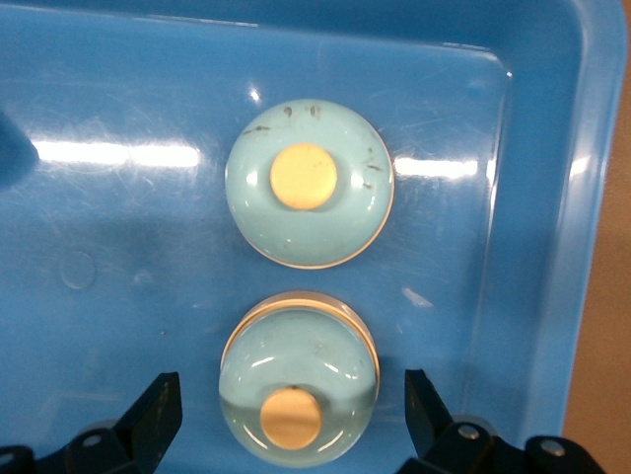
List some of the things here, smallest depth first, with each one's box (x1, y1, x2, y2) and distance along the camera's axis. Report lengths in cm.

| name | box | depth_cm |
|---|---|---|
| teal lid | [226, 100, 394, 269] | 11.4 |
| teal lid | [219, 292, 380, 467] | 12.4 |
| blue plastic tray | [0, 0, 626, 473] | 16.3 |

